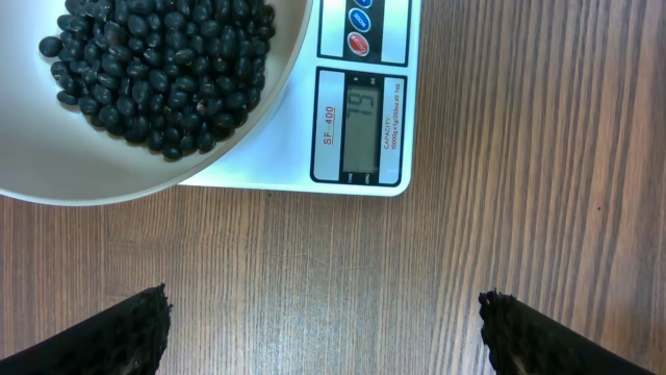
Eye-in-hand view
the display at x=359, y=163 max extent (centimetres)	5.1
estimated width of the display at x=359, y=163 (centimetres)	2.0
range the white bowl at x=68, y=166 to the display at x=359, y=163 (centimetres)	14.4
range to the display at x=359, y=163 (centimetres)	20.3
